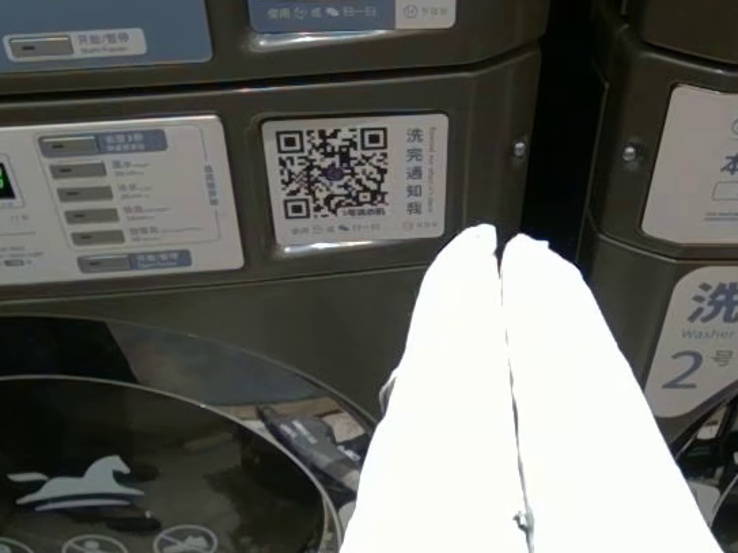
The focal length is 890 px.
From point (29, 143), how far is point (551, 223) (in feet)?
1.100

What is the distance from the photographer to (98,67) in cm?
44.6

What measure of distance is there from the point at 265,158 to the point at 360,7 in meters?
0.100

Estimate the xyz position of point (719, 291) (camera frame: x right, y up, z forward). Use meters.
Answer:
(0.231, -0.010, 0.576)

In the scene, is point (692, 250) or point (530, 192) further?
point (530, 192)

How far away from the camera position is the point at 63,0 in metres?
0.422

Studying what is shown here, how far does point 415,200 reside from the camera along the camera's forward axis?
1.720 feet

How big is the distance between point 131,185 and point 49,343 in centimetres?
15.6

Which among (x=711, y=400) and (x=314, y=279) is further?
(x=711, y=400)

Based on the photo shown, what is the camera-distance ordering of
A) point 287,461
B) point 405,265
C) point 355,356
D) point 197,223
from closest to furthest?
point 197,223, point 405,265, point 355,356, point 287,461

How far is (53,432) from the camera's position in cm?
66.2

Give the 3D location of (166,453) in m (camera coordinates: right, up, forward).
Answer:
(-0.152, -0.134, 0.682)

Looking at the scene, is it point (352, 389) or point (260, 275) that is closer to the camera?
point (260, 275)

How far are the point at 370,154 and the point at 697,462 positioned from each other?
0.400m

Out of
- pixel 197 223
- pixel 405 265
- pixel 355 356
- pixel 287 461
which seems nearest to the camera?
pixel 197 223

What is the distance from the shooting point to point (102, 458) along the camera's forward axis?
68.2 cm

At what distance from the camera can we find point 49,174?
48.4 centimetres

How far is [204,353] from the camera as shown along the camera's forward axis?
599 millimetres

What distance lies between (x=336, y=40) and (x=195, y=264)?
16.2 centimetres

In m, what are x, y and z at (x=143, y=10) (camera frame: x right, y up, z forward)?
(-0.104, 0.123, 0.428)

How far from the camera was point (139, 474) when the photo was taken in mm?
696

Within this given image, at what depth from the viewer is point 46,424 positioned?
0.657 meters

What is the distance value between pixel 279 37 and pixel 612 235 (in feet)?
0.826
